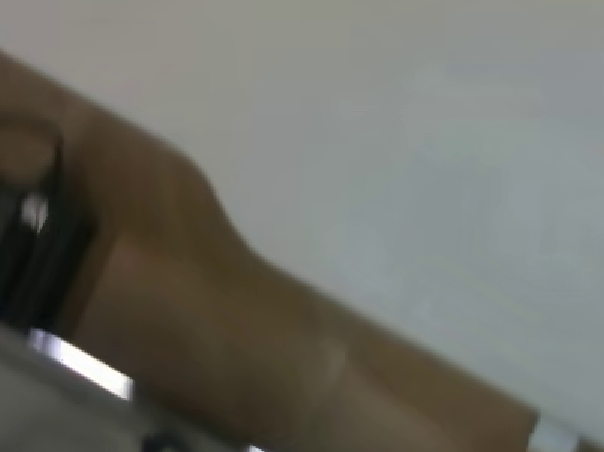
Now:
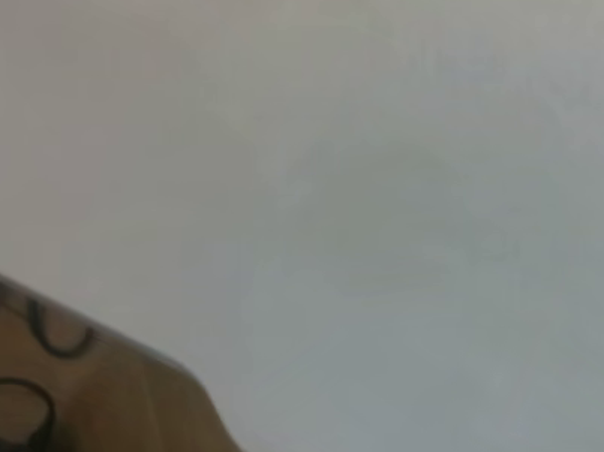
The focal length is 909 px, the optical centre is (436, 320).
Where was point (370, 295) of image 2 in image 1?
[381, 77]
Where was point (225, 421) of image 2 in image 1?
[228, 211]
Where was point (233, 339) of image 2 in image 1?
[233, 121]
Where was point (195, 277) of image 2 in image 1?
[189, 49]
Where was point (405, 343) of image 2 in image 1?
[418, 133]
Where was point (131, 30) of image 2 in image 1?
out of view
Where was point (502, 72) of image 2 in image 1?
out of view
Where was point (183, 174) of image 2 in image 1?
out of view
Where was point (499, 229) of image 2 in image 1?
[527, 2]
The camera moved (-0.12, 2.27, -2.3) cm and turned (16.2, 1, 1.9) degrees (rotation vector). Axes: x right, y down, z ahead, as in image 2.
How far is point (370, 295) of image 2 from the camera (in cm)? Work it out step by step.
Same point in image 1: (381, 77)
Lens distortion: small
Corrected for the turn = (381, 77) rotated by (-16.2, -1, -1.9) degrees = (363, 342)
Shift in y = 342 − 295 = 47 px
Pixels from centre = 342 − 320 = 22 px
Depth = (focal length × move down − pixels from centre × move ahead) / shift = (909 × 2.27 − 22 × (-2.3)) / 47 = (2063.43 − (-50.6)) / 47 = 2114.03 / 47 = 45.0 cm
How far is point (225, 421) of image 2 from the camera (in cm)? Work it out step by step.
Same point in image 1: (228, 211)
Lens distortion: small
Corrected for the turn = (228, 211) rotated by (-16.2, -1, -1.9) degrees = (210, 477)
Shift in y = 477 − 421 = 56 px
Pixels from centre = 477 − 320 = 157 px
Depth = (focal length × move down − pixels from centre × move ahead) / shift = (909 × 2.27 − 157 × (-2.3)) / 56 = (2063.43 − (-361.1)) / 56 = 2424.53 / 56 = 43.3 cm
